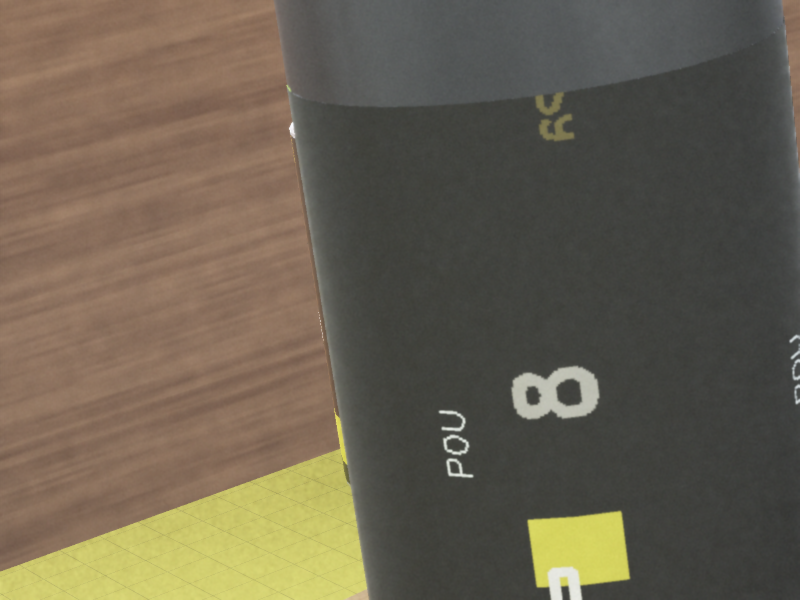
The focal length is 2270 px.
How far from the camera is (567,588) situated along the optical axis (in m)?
0.384

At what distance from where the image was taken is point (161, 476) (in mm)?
997

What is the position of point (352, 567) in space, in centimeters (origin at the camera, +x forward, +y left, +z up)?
(59.2, 1.2, -7.0)

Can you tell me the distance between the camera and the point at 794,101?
46.19 inches

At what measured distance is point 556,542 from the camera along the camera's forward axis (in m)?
0.381

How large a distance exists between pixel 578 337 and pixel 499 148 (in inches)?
1.34

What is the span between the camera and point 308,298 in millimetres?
1025

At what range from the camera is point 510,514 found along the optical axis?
1.254ft

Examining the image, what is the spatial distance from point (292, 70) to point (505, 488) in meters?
0.080

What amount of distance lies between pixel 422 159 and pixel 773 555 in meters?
0.094

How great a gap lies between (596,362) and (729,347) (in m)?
0.024

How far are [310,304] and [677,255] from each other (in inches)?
26.04

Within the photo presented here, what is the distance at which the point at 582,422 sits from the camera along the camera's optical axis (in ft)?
1.229

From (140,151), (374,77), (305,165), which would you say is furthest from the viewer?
(140,151)

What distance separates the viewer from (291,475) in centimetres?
66.6

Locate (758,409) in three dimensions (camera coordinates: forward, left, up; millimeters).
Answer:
(385, -61, -19)

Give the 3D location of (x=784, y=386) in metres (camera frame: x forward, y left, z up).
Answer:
(0.390, -0.066, -0.015)

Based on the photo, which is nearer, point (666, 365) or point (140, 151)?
point (666, 365)

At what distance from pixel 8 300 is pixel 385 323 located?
1.908ft

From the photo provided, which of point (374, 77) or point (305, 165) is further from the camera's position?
point (305, 165)

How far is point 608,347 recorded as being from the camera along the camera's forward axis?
37.1cm

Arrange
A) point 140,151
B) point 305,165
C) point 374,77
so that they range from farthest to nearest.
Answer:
point 140,151, point 305,165, point 374,77
